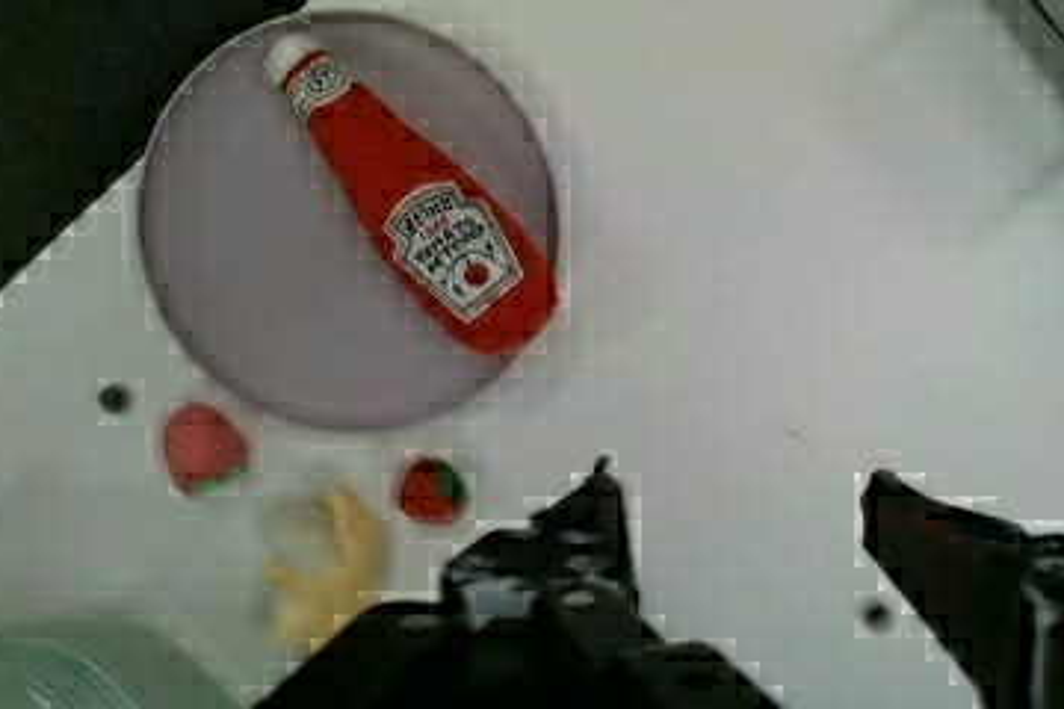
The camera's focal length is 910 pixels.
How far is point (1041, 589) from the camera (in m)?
0.13
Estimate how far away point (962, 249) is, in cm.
55.4
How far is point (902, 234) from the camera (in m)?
0.56
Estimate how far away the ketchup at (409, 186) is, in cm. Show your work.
True size ≈ 5.9 cm
Endpoints: (368, 228), (443, 153)
Size in pixels = sqrt((443 - 368)^2 + (228 - 153)^2) = 106 px
Depth = focal length * true size / size in pixels = 910 * 5.9 / 106 = 50.7 cm
